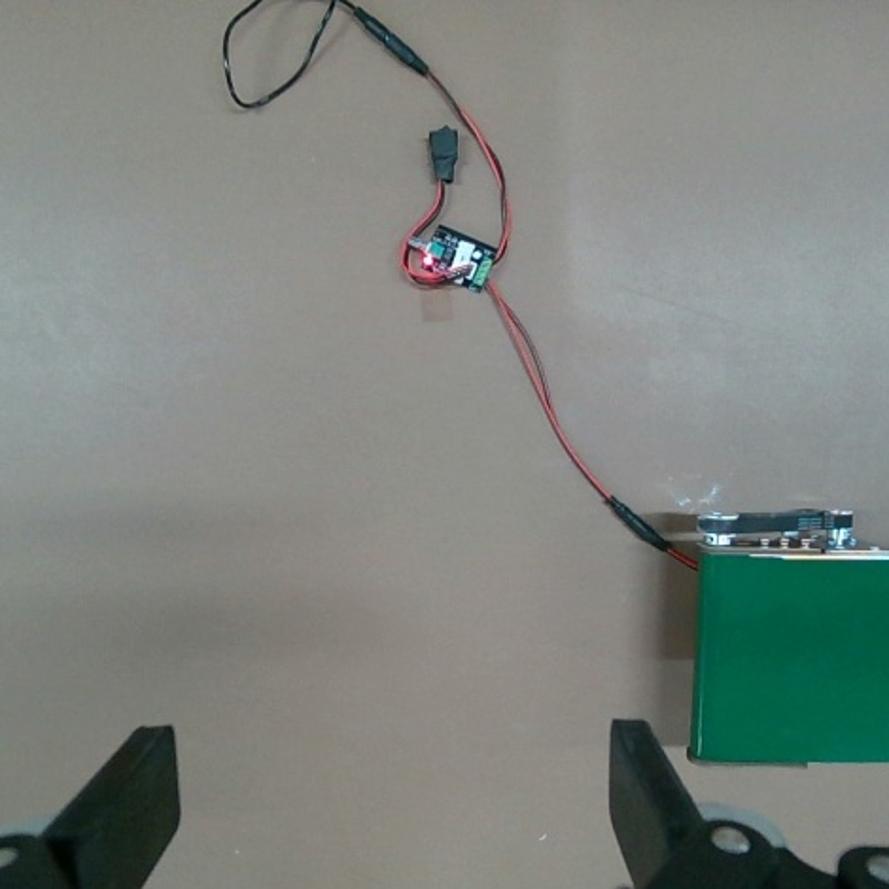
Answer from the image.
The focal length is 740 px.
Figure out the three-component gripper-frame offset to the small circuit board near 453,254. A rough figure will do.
Move the gripper 0.02 m right, 0.18 m up and 0.40 m forward.
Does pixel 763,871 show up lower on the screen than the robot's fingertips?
Yes.
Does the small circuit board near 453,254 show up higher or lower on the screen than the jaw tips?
In the picture, the small circuit board near 453,254 appears higher than the jaw tips.
